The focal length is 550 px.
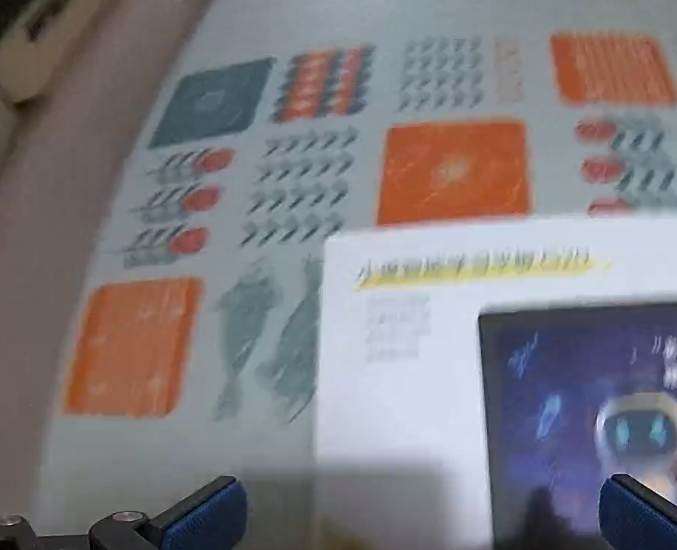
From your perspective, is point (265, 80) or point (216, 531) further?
point (265, 80)

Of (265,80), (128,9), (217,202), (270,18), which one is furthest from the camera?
(128,9)

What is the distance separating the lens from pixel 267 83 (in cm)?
47.5

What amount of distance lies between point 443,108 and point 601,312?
23.9 centimetres

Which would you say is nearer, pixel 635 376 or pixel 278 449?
pixel 635 376

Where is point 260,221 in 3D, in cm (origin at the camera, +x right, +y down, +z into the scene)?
(-5.6, -3.8, 39.0)

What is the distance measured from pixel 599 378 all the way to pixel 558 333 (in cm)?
2.7

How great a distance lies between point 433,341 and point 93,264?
0.301 meters

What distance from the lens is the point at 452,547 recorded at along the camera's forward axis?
0.617 ft

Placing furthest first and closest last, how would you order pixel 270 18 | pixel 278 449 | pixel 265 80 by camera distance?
pixel 270 18 → pixel 265 80 → pixel 278 449

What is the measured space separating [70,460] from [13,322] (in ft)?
4.704

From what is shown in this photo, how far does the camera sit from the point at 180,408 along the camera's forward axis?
330 millimetres

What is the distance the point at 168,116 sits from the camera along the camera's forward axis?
0.489 meters

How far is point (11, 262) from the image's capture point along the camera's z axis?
1643mm

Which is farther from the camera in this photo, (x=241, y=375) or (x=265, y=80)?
(x=265, y=80)

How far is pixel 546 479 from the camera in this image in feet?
0.630

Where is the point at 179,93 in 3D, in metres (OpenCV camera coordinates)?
(-0.157, -0.178, 0.504)

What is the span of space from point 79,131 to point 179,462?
1952 millimetres

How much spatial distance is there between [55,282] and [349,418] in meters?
1.559

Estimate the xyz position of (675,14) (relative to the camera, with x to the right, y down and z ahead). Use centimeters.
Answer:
(31.2, -27.2, 42.5)

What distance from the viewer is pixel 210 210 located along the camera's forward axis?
0.408 m

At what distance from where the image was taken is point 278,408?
314 millimetres

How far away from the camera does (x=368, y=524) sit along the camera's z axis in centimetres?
20.1
